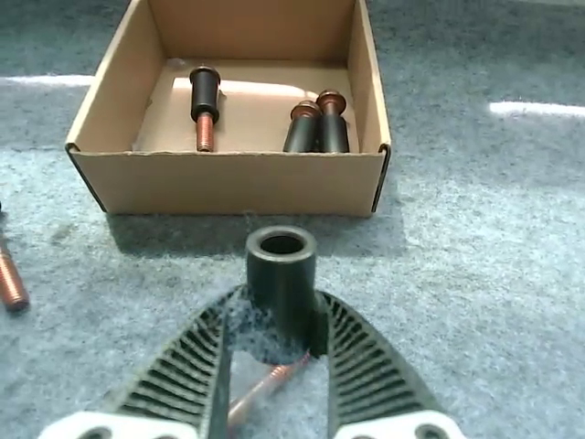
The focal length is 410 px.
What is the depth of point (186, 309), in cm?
19.7
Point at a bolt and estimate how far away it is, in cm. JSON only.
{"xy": [204, 78], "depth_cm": 27.2}
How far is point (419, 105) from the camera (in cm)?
29.0
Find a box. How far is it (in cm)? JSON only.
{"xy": [277, 52], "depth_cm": 31.1}
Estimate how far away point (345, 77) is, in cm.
30.7
